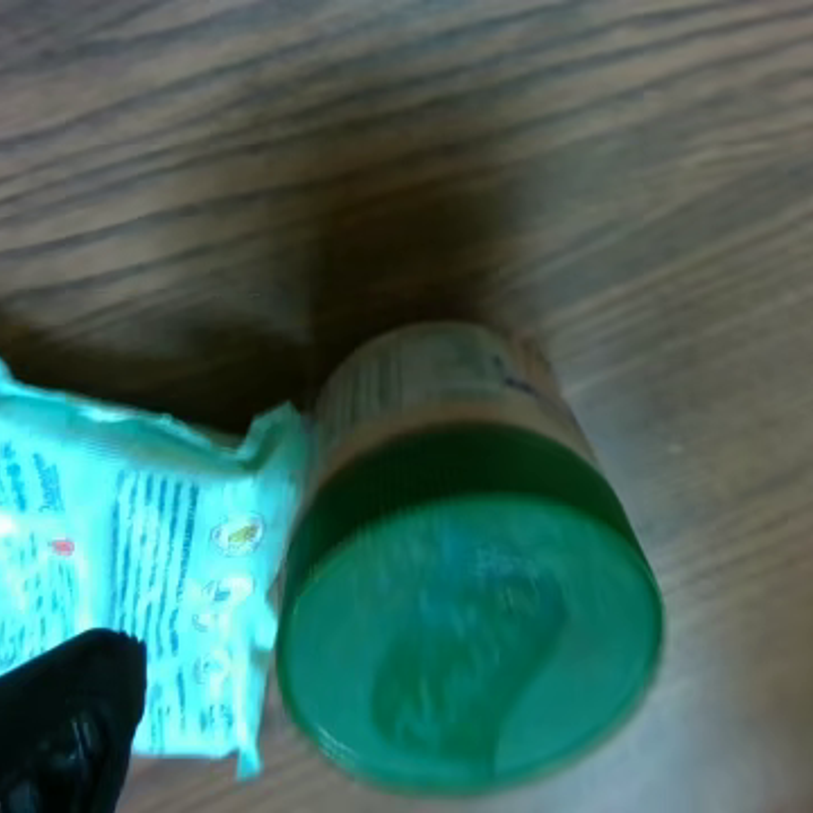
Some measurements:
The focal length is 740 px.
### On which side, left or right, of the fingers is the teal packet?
Left

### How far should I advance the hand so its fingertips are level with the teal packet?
~64 millimeters

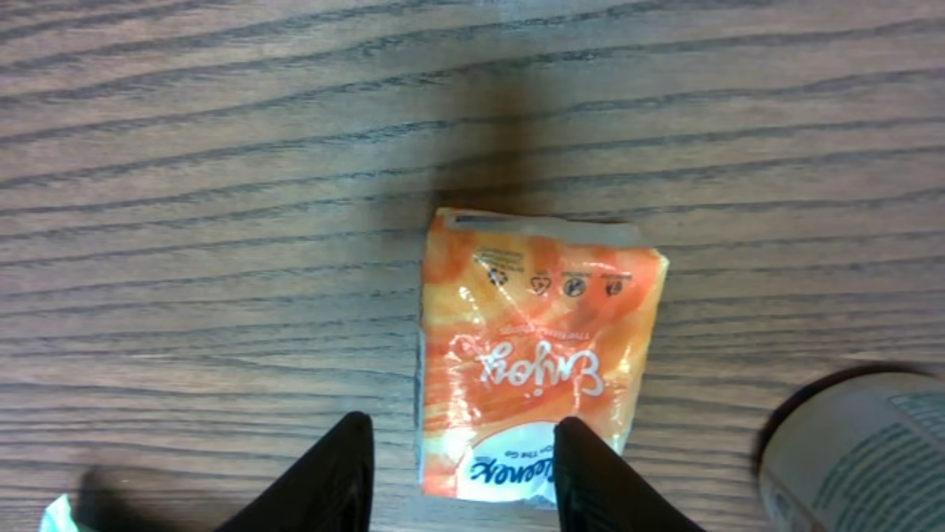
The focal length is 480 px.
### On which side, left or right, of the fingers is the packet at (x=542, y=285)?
Right

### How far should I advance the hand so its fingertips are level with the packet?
~21 millimeters

